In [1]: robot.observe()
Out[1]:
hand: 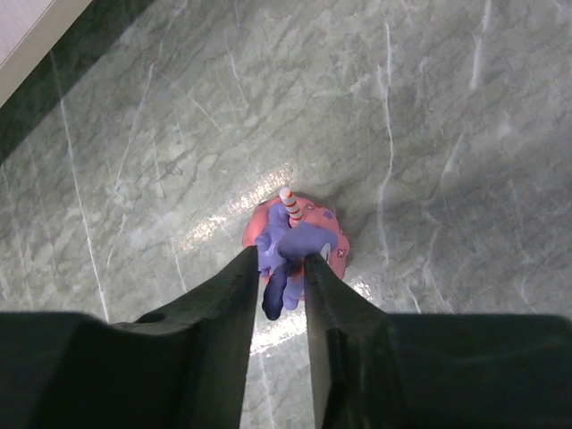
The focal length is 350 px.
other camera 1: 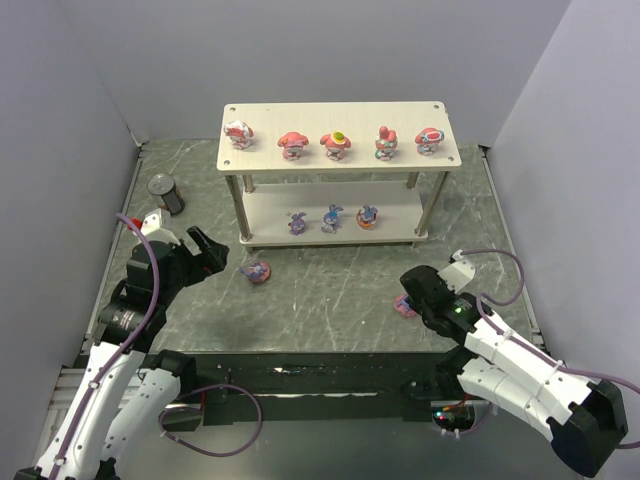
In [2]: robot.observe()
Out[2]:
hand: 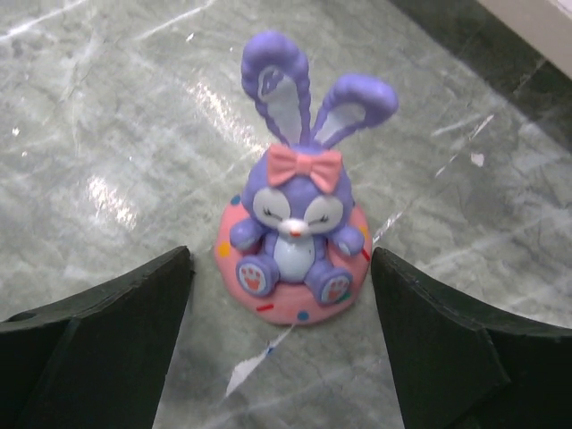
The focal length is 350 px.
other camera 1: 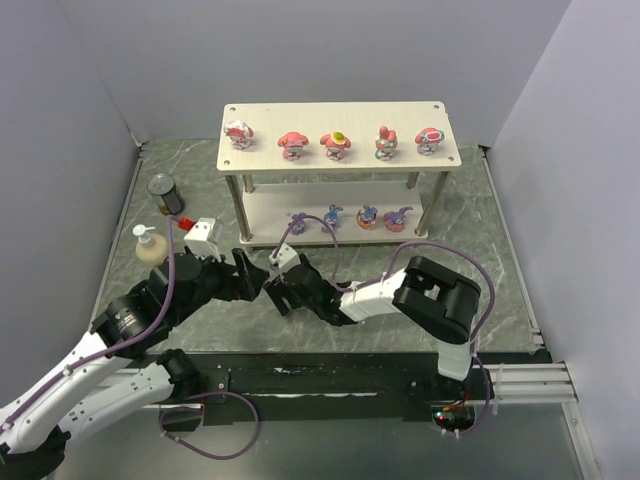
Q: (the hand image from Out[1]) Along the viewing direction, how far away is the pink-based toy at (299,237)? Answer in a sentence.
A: It's roughly 146 mm from the lens.
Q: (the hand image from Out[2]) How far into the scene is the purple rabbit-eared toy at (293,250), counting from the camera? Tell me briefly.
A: 125 mm from the camera.
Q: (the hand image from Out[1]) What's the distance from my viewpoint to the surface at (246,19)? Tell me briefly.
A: About 210 mm.
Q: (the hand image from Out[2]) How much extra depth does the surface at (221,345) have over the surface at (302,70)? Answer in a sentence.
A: The surface at (221,345) is farther by 66 mm.
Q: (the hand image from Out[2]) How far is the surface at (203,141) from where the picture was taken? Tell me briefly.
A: Depth: 158 mm.
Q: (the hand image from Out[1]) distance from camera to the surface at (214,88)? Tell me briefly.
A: Roughly 221 mm from the viewpoint.
